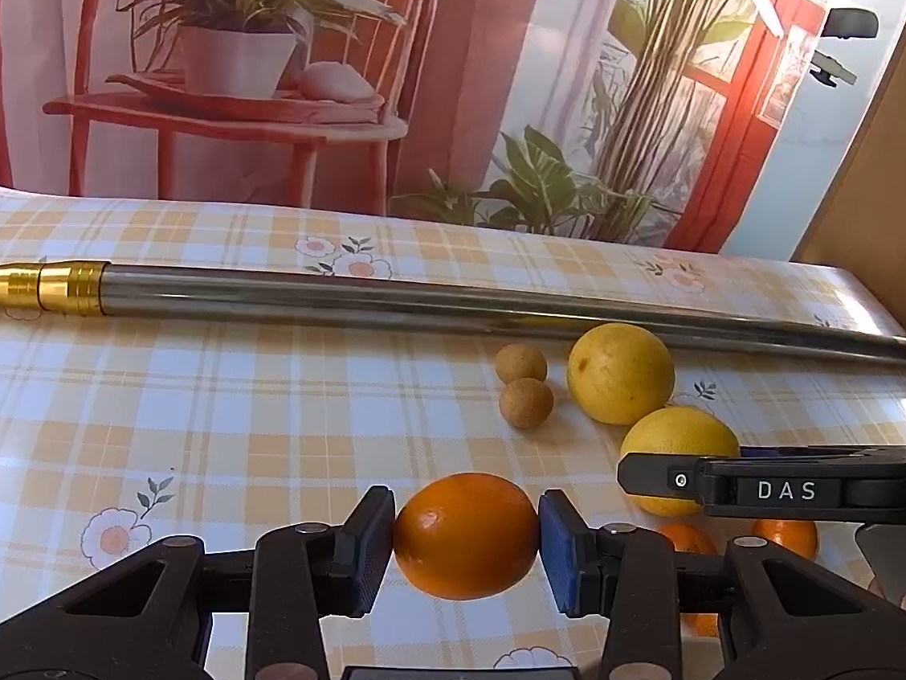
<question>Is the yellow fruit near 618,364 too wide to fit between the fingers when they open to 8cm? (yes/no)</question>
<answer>no</answer>
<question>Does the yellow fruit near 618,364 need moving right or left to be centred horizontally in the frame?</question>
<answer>left</answer>
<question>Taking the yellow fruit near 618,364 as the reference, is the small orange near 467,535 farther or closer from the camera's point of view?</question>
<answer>closer</answer>
